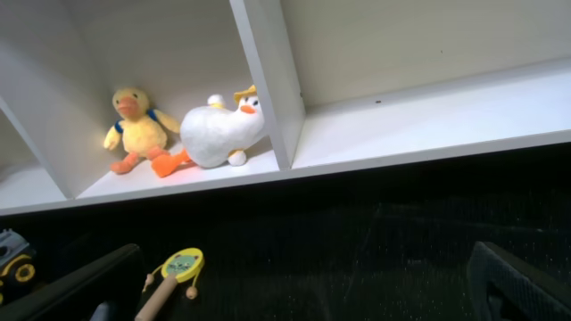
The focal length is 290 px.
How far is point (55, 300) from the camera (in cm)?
6.2
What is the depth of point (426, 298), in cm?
24.6
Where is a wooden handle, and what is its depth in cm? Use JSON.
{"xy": [158, 297], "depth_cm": 30.2}
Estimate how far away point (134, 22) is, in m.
0.430
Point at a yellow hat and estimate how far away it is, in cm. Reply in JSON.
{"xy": [244, 94], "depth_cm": 35.3}
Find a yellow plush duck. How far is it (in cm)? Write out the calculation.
Position in the image: (135, 125)
Endpoints: (110, 127), (166, 138)
Apparent size = sqrt((166 - 110)^2 + (138 - 127)^2) = 57 px
Real size: about 8.9 cm
Distance = focal length * real size / apparent size = 290 * 8.9 / 57 = 45.3 cm
